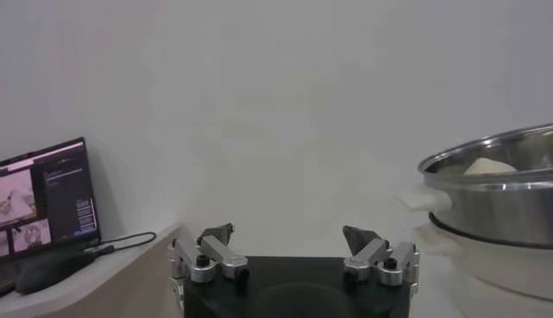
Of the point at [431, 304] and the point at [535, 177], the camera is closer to the point at [535, 177].
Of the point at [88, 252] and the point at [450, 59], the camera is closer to the point at [88, 252].
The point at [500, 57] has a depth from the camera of 61.3 cm.
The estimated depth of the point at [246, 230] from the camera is 68.3 cm.
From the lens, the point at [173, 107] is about 68.5 cm away.
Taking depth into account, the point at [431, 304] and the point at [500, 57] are 53.9 cm apart.
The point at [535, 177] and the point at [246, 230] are 55.0 cm apart.
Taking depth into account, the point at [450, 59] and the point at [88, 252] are 82.4 cm apart.
